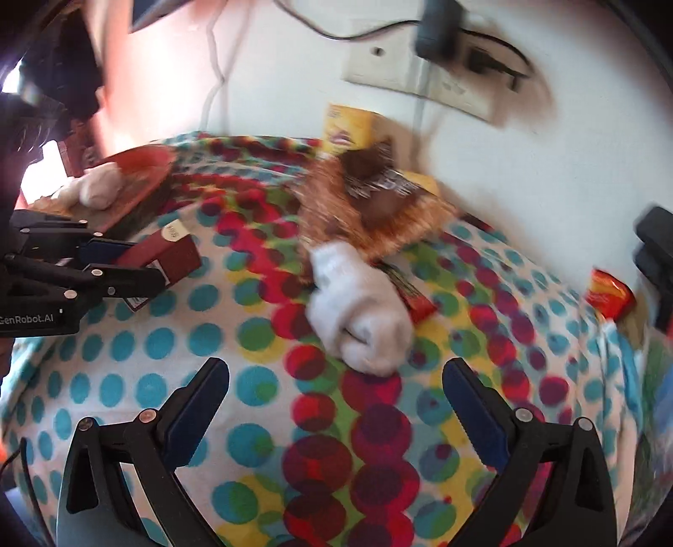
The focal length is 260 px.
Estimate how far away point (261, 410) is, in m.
0.12
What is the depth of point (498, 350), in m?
0.15
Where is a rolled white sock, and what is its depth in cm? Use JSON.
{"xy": [357, 307], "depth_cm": 12.3}
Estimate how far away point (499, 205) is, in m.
0.23
